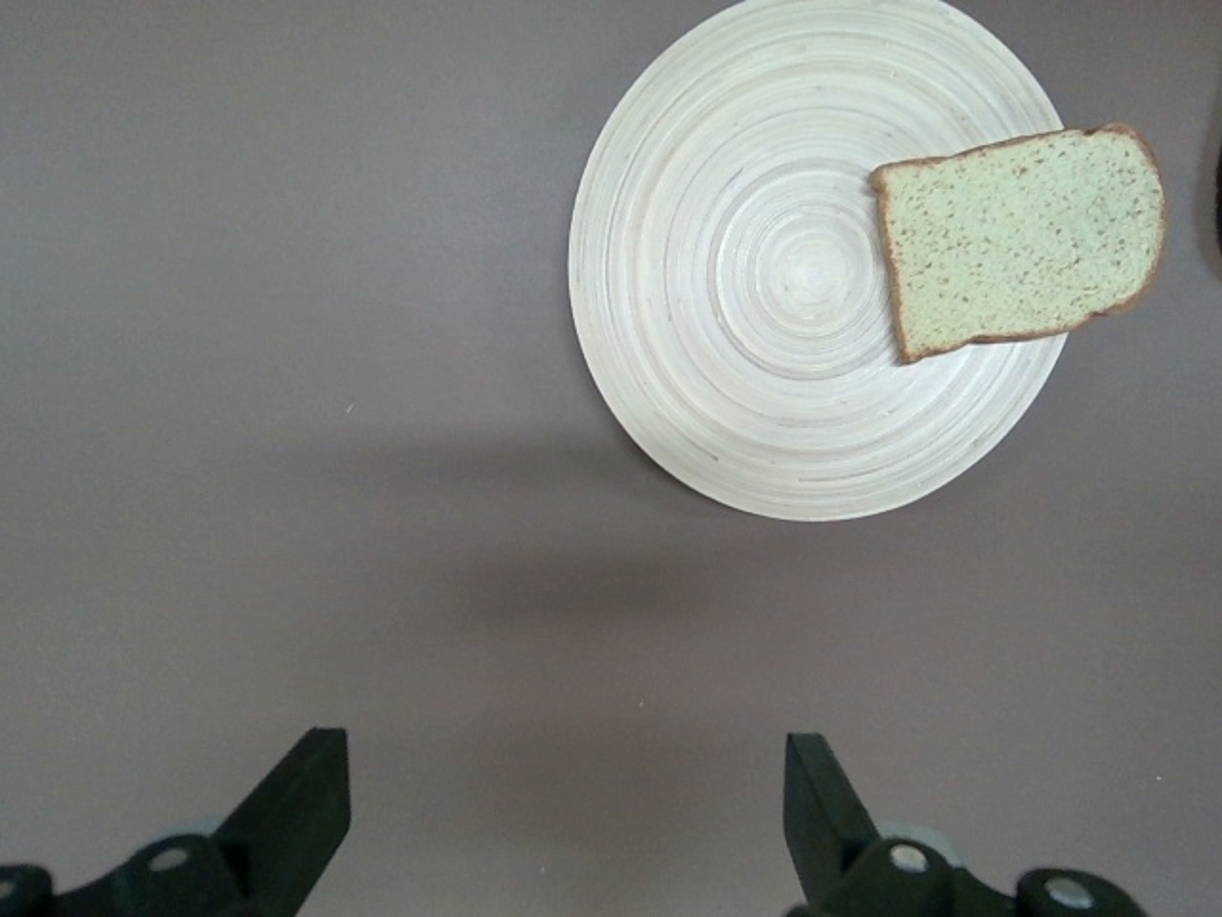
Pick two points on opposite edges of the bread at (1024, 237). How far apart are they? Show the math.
True span: about 10.9 cm
Opposite edges: (1006, 142), (1043, 335)
Apparent span = sqrt((1043 - 1006)^2 + (335 - 142)^2) = 197 px
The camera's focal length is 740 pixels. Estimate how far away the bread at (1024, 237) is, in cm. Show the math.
Depth = focal length * true span / apparent span = 740 * 10.9 / 197 = 40.9 cm
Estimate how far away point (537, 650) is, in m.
0.506
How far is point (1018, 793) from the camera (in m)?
0.538
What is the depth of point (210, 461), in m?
0.473
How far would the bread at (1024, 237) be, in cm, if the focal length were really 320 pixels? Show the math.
Depth = focal length * true span / apparent span = 320 * 10.9 / 197 = 17.7 cm
